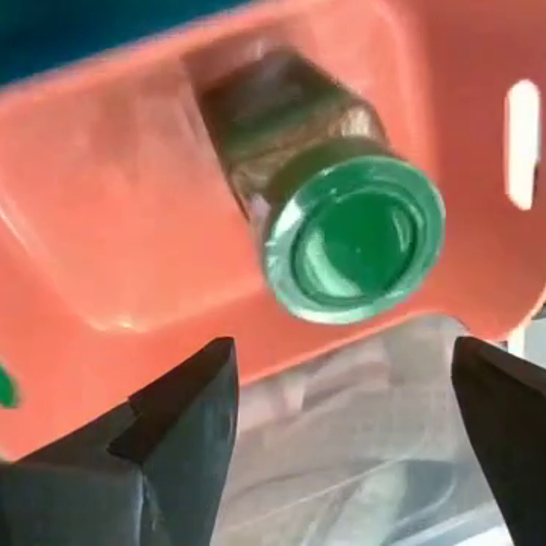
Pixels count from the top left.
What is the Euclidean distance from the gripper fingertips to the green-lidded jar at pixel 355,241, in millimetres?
Straight-line range from the fingertips to the green-lidded jar at pixel 355,241: 26 millimetres.
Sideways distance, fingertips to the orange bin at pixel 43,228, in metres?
The horizontal offset in the image from the tool tip to the orange bin at pixel 43,228 is 0.117 metres left.
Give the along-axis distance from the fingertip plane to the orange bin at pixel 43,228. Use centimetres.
To be level with the orange bin at pixel 43,228, the gripper must still advance 9.5 centimetres.
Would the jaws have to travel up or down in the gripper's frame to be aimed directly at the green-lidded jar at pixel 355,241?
To aim directly at the green-lidded jar at pixel 355,241, the end effector must shift, in its own frame, up.
